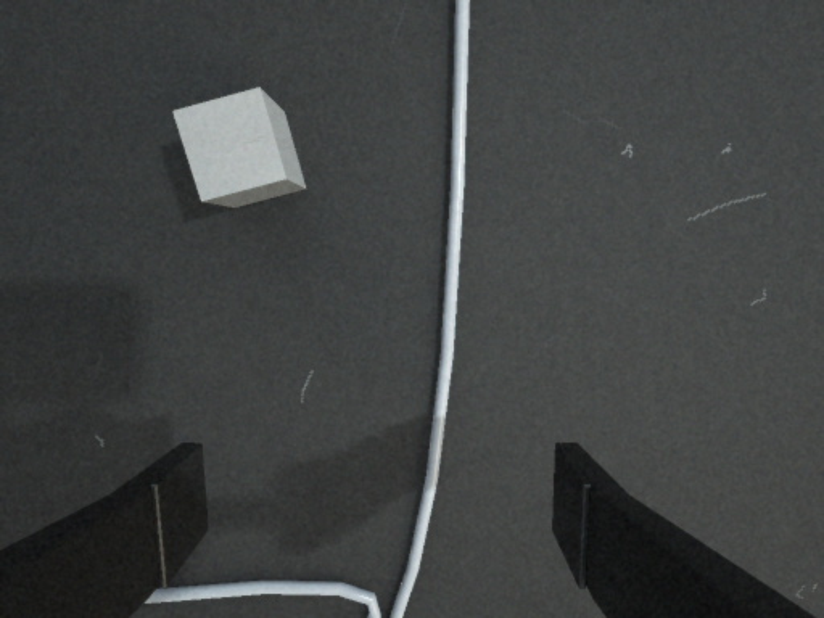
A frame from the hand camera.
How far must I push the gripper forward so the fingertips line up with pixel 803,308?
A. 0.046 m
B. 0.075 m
A
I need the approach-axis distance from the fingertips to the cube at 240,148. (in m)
0.019 m.
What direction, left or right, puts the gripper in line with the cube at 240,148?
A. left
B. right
A
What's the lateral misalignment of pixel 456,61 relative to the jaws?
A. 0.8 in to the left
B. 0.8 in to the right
B
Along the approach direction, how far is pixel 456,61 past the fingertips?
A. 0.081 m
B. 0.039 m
B
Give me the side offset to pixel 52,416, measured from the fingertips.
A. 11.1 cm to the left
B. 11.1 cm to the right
A
